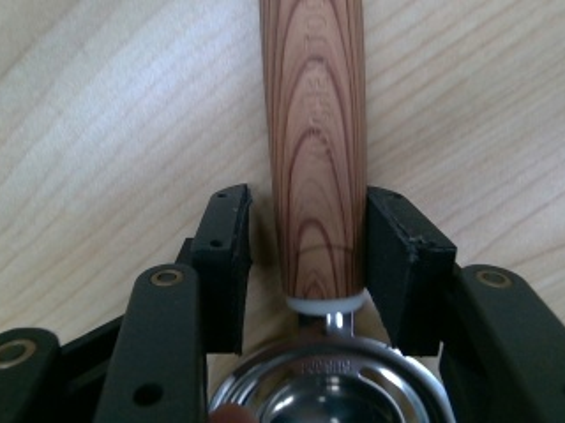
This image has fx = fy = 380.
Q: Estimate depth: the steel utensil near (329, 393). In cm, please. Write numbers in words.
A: nine centimetres
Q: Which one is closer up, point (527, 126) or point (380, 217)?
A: point (380, 217)
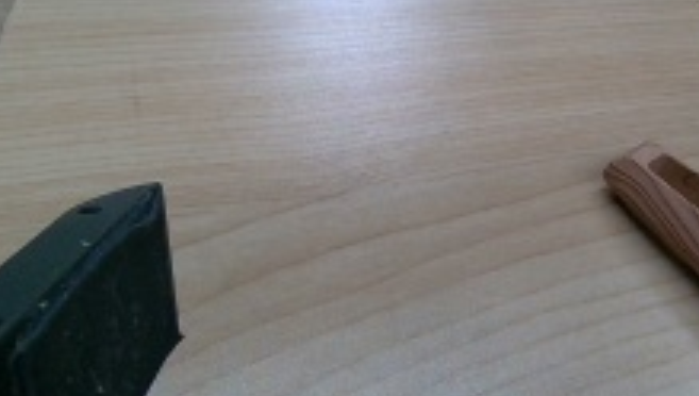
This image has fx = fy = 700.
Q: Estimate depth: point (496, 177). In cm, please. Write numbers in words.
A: sixteen centimetres
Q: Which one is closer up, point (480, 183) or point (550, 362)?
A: point (550, 362)
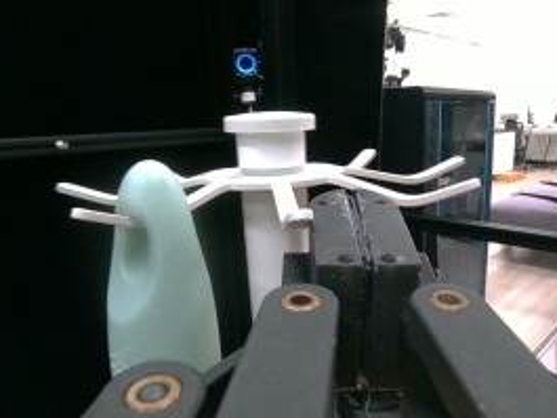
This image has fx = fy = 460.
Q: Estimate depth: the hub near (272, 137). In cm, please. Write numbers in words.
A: thirteen centimetres
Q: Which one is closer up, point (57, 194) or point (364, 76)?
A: point (57, 194)
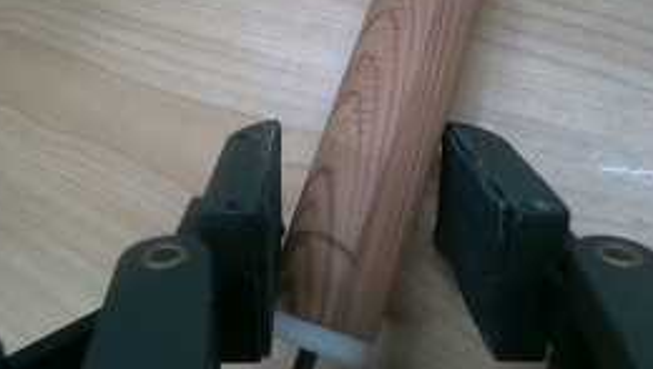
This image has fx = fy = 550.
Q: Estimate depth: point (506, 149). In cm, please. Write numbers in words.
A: eight centimetres
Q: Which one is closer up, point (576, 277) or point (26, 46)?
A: point (576, 277)
